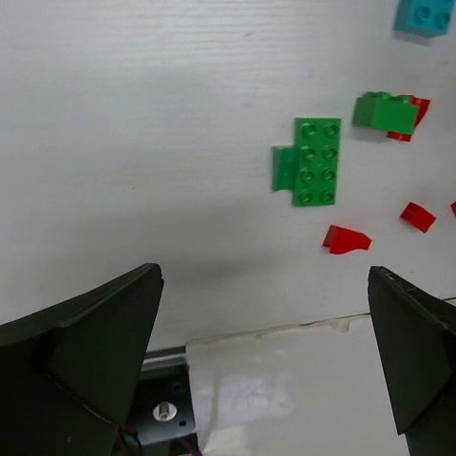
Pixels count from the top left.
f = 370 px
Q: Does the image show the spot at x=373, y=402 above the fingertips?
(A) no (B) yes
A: A
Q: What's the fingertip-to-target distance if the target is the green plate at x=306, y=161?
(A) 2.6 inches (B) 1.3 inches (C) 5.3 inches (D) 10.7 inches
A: C
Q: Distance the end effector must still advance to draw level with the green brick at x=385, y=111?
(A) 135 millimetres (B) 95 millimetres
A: A
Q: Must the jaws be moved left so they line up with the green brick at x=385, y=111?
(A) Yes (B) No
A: B
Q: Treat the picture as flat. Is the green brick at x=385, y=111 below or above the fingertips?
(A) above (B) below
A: A
